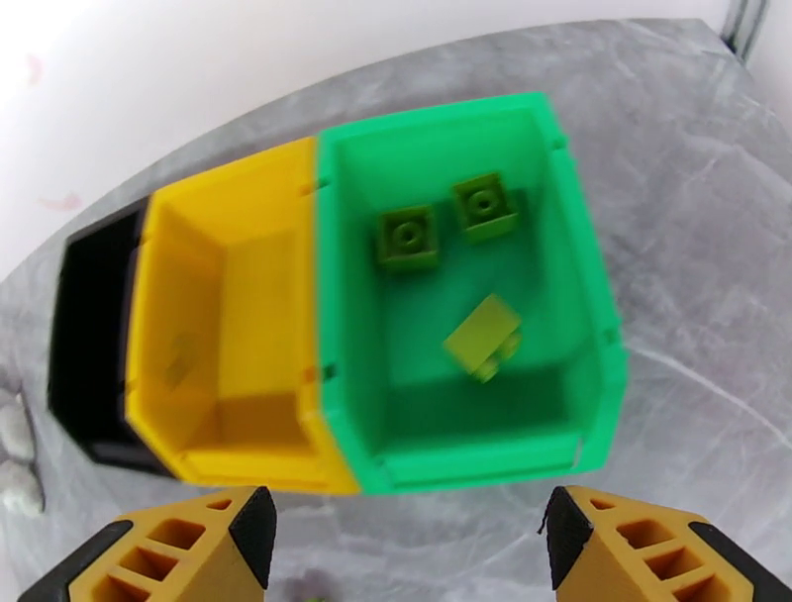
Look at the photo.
Direction to move the gripper sideways, away from the green bin @ (593, 327): left.
As the camera sees it, getting the green bin @ (593, 327) to the lime lego @ (482, 338) takes a move of 0.039 meters left, 0.006 meters down and 0.033 meters forward.
